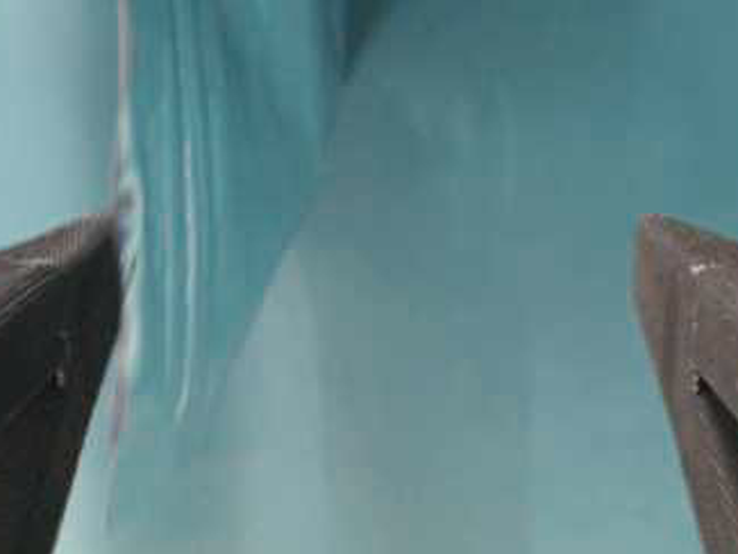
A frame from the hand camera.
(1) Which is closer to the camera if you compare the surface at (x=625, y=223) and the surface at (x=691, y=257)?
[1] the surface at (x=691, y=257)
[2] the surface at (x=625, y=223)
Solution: [1] the surface at (x=691, y=257)
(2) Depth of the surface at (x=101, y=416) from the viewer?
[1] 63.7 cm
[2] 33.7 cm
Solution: [2] 33.7 cm
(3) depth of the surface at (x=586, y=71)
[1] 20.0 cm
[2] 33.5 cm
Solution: [2] 33.5 cm
